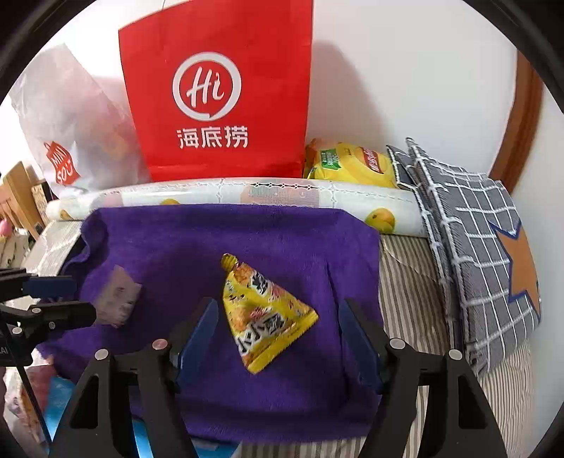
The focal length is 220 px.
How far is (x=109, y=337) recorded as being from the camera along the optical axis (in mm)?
149

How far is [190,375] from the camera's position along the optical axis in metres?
0.069

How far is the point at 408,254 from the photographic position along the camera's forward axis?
23.5 cm

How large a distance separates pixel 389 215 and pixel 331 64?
0.247m

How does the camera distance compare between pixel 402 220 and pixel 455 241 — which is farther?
pixel 402 220

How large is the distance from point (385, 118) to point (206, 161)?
0.299 metres

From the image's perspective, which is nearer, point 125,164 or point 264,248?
point 264,248

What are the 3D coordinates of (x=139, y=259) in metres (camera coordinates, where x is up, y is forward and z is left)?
(-0.017, 0.212, 0.159)

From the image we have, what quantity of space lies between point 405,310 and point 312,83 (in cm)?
33.7

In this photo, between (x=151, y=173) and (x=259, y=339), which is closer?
(x=259, y=339)

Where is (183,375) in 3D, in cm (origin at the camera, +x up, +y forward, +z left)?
(-4.7, 6.3, 3.4)

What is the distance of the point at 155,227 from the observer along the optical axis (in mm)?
232

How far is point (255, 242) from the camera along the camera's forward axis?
22.7 cm

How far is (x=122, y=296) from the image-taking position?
0.154m

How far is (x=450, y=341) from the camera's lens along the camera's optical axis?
0.495 feet

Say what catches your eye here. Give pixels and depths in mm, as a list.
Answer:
- yellow snack pouch (264, 314): 147 mm

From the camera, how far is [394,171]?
0.288 metres

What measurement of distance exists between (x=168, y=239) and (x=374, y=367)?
23.8 centimetres
